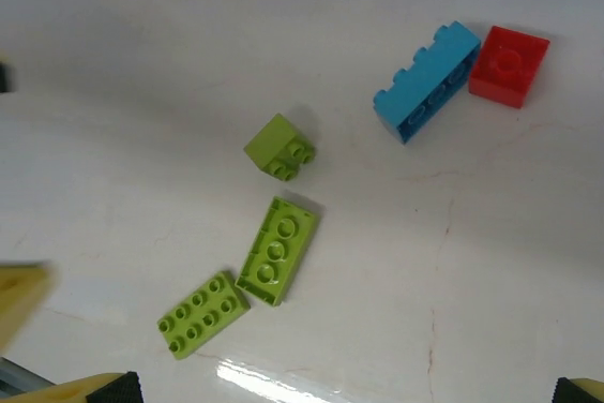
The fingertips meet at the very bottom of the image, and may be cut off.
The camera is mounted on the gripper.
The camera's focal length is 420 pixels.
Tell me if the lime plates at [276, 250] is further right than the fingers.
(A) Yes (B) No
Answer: (B)
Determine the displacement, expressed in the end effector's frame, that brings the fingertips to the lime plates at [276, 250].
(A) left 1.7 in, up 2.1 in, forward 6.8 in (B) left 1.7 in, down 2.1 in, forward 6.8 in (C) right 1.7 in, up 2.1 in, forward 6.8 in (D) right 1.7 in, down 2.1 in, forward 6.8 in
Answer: (B)
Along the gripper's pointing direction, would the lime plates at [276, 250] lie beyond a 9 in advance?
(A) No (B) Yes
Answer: (A)
